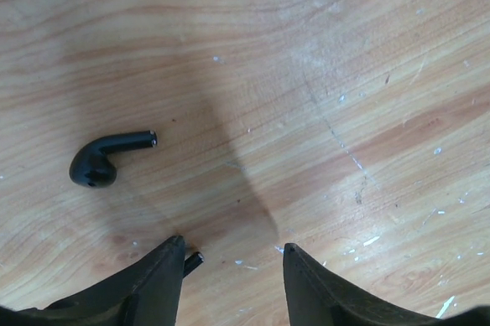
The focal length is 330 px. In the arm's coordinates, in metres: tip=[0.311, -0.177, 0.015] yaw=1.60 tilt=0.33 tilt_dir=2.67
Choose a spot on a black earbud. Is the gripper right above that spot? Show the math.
Black earbud: at (91, 169)
Spot straight below the gripper: (229, 237)
Gap right in the image ≈ -0.050 m
Gap up in the image ≈ 0.044 m
Image right, in the arm's axes = (cos(yaw), sin(yaw)) = (cos(1.60), sin(1.60)) = (-0.029, 1.000)
Image up, in the arm's axes = (-sin(yaw), cos(yaw)) = (-1.000, -0.029)
Move = gap right * image right + gap up * image up = -0.050 * (-0.029, 1.000) + 0.044 * (-1.000, -0.029) = (-0.043, -0.051) m
Target = tip + move = (0.311, -0.177) + (-0.043, -0.051) = (0.268, -0.228) m
Distance to move = sqrt((-0.043)^2 + (-0.051)^2) = 0.067 m
Lined up (within 0.02 m)? 0.067 >= 0.02, so no
